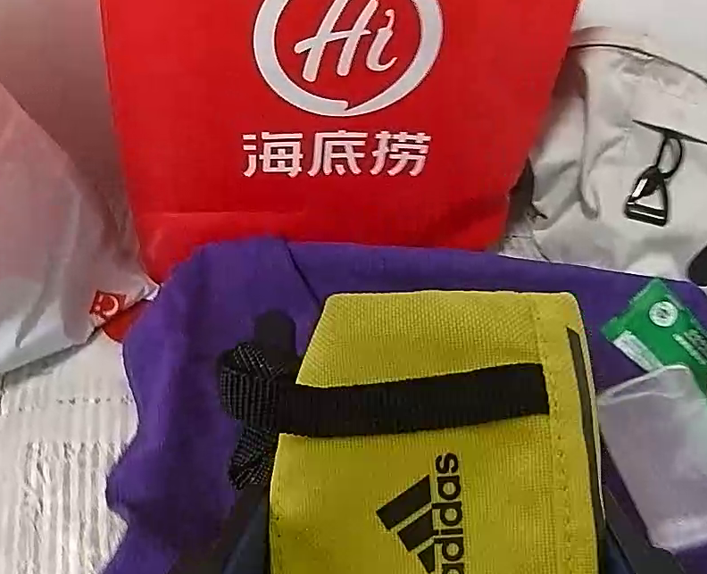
How much distance separates the camera from the spot at (702, 286)?
34.0 centimeters.
How far back from the lens is the spot at (569, 461)?
9.0 centimeters.
Estimate depth: the spot at (5, 524).
21.1 centimeters.
Hey, which is nearer the camera, the spot at (465, 186) or the spot at (62, 526)?
The spot at (62, 526).
Of the two, the spot at (603, 11) and the spot at (45, 374), which one is farther back?
The spot at (603, 11).
Work out how far the spot at (702, 286) is from the spot at (5, 524).
45.9 centimeters.
